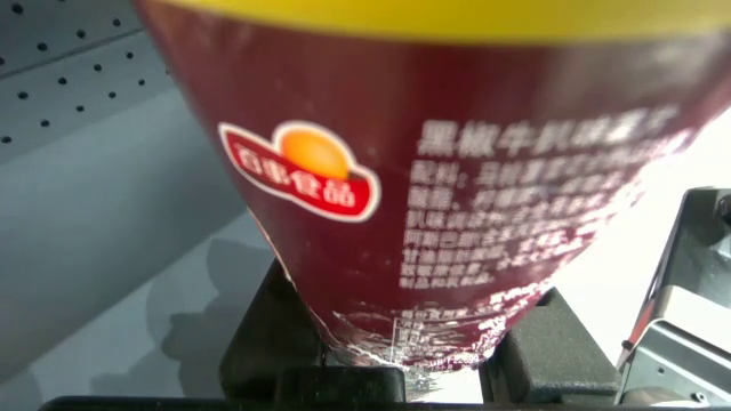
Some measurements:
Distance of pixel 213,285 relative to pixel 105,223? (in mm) Around 84 millimetres.
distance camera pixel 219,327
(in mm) Around 205 millimetres.
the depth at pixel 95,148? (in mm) Around 273 millimetres.
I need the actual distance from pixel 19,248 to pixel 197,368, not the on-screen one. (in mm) Around 130 millimetres.
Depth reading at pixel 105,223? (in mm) Around 233 millimetres.
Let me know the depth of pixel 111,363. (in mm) Around 186 millimetres.
